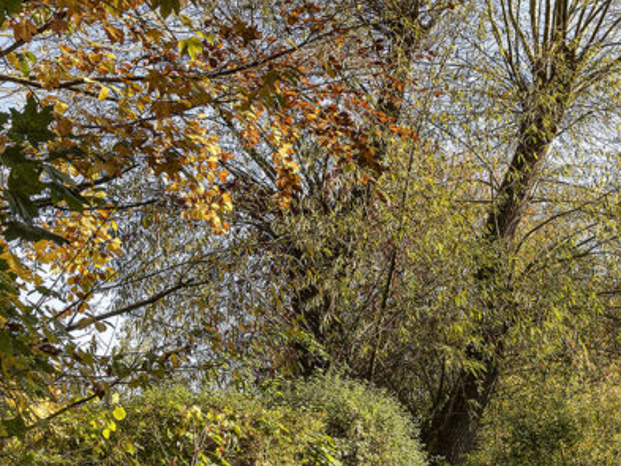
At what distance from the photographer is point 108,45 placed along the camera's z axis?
8028mm

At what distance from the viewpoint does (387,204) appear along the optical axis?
45.3ft

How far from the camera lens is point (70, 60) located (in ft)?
24.8

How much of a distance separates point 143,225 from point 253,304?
1.86 m

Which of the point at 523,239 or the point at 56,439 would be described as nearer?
the point at 56,439

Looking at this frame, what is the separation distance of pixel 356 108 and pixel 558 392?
1889 centimetres

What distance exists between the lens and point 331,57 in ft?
30.4

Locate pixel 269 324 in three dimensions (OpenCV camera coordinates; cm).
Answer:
(-53, 127, 1379)

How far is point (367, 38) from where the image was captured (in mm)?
13486

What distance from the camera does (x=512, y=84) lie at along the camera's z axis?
16082mm

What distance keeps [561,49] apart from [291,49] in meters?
10.6

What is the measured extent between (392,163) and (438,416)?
5.69m

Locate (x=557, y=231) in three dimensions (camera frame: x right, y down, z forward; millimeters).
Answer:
(4292, -26, 16481)

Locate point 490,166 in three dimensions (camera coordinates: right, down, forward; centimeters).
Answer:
(291, -107, 1540)

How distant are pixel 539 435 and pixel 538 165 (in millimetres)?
16430

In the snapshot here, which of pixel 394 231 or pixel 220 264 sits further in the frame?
pixel 394 231

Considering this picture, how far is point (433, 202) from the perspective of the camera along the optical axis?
13.9 m

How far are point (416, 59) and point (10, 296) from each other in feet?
40.2

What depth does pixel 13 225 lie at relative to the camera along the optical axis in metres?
2.71

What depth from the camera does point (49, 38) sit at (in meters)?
7.90

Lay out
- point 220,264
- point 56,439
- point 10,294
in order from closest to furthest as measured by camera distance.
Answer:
point 10,294, point 56,439, point 220,264

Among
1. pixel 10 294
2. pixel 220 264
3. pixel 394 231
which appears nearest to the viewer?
pixel 10 294

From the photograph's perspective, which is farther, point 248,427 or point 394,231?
point 394,231
